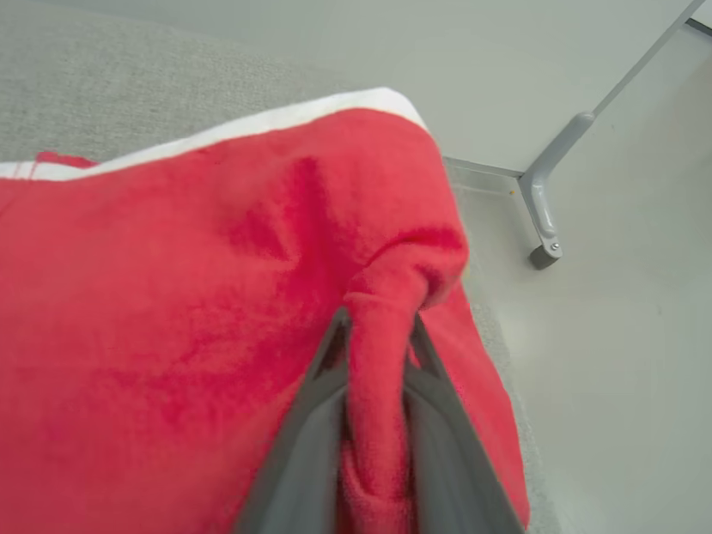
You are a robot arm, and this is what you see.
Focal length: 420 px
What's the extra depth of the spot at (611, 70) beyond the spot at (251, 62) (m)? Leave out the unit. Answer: 0.309
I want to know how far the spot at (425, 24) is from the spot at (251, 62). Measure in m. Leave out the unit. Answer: 0.341
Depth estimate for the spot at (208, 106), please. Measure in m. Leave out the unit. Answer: 0.240
